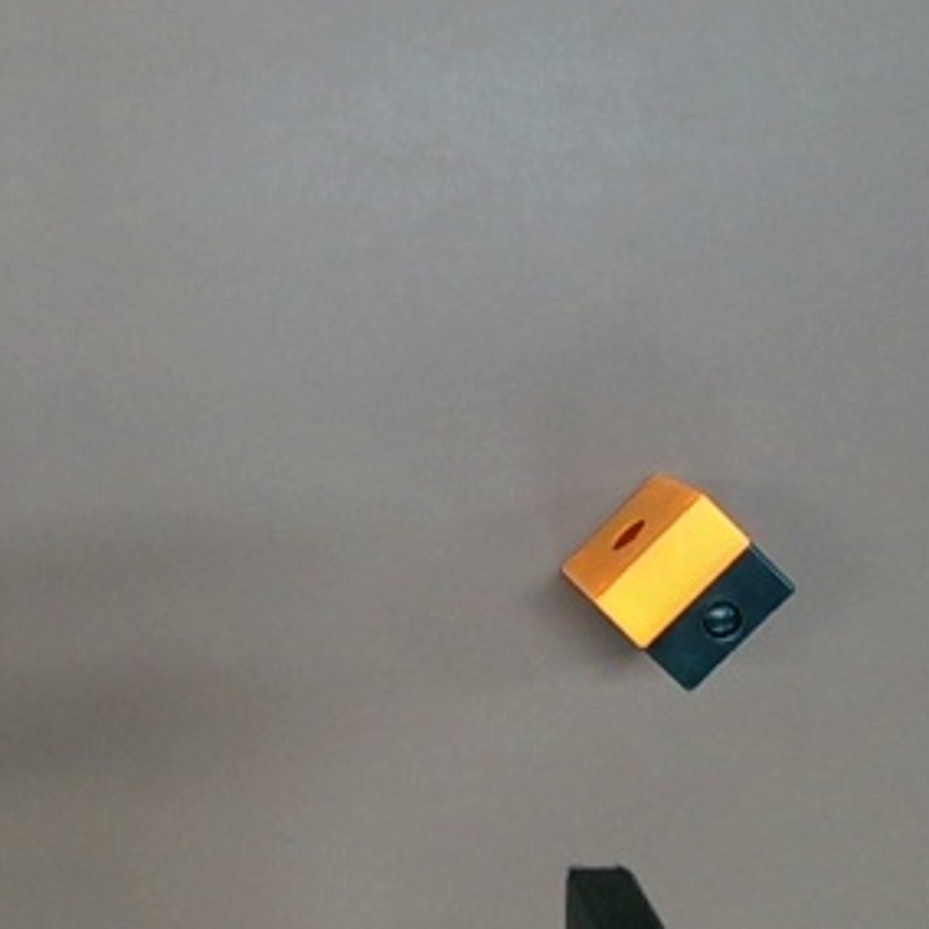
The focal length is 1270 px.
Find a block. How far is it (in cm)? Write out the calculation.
Position in the image: (675, 574)
Edges: (614, 514), (741, 641)
Apparent size = √((741 - 614)² + (641 - 514)²) = 180 px
Physical size ≈ 8.8 cm
Depth = focal length × physical size / apparent size = 1270 × 8.8 / 180 = 62.1 cm
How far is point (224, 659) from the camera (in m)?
0.668
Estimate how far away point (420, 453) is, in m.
0.655
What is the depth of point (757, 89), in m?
0.635
